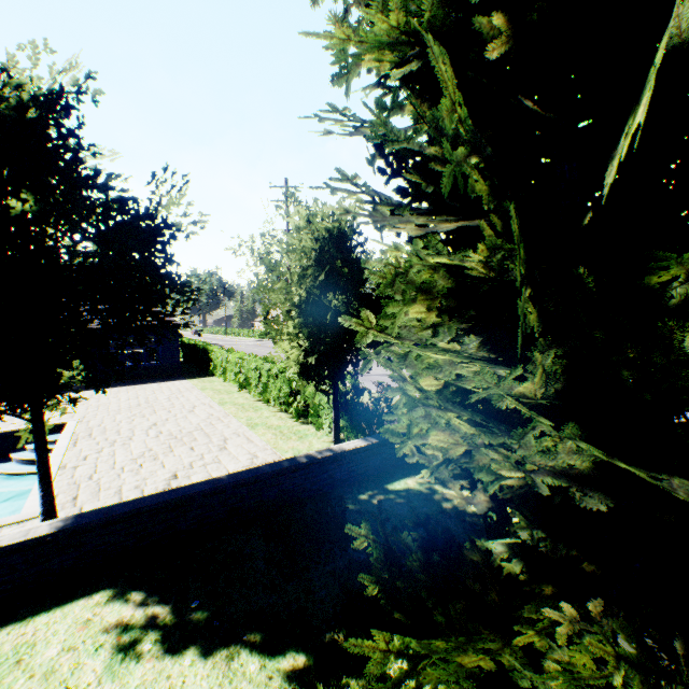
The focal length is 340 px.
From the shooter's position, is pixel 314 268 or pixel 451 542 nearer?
pixel 451 542

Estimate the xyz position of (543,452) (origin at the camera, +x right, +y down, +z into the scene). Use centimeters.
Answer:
(108, 59, 188)

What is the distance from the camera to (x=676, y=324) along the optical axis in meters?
1.75

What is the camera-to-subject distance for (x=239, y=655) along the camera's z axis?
12.1 ft

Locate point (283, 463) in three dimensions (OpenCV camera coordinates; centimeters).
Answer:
(-117, 229, 662)

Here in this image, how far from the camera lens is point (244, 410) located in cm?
1376

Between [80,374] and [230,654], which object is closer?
[230,654]

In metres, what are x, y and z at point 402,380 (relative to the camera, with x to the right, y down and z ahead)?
(0.34, 0.22, 2.06)

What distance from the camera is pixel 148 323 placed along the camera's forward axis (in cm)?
582

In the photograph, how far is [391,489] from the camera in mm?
7145

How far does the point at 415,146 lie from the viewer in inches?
86.8

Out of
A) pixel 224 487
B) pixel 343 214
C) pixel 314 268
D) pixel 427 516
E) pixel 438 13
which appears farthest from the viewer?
pixel 314 268

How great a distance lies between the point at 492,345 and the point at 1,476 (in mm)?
14963

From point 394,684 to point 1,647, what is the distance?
445cm

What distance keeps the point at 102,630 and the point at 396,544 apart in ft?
12.8

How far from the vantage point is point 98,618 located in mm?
4203

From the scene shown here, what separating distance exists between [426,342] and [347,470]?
482 cm

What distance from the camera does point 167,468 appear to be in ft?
27.7

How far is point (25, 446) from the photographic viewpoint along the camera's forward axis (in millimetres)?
12172

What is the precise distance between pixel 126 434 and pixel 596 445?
1274 centimetres

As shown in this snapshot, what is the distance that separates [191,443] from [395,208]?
9507 millimetres

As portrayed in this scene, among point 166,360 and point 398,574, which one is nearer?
point 398,574

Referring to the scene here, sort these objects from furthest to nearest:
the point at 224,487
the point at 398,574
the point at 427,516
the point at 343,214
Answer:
the point at 224,487
the point at 427,516
the point at 398,574
the point at 343,214
